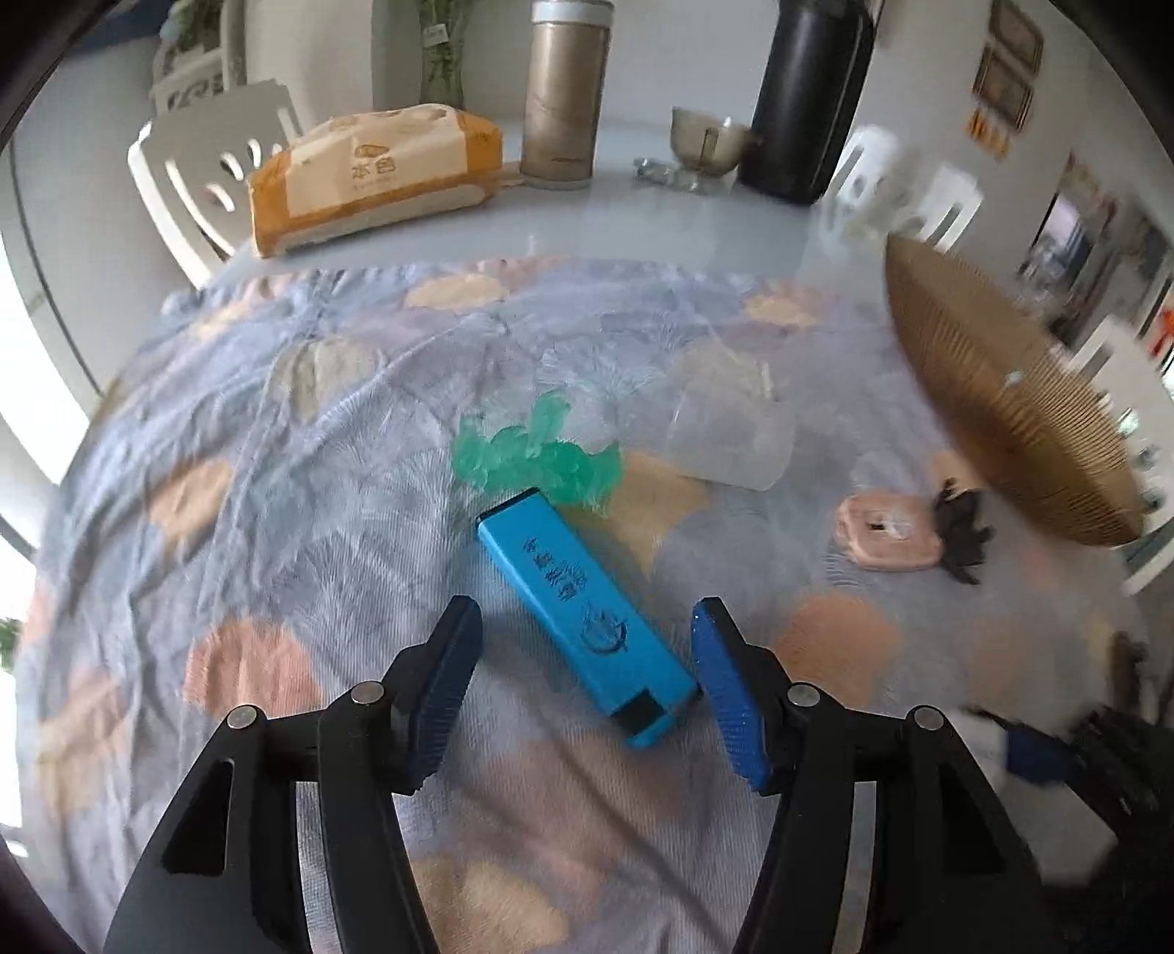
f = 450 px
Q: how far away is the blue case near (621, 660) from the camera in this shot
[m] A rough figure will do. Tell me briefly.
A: In camera coordinates, the blue case near (621, 660) has a depth of 0.11m.
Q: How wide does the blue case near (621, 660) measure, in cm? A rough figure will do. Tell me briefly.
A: For the blue case near (621, 660), the width is 2cm.
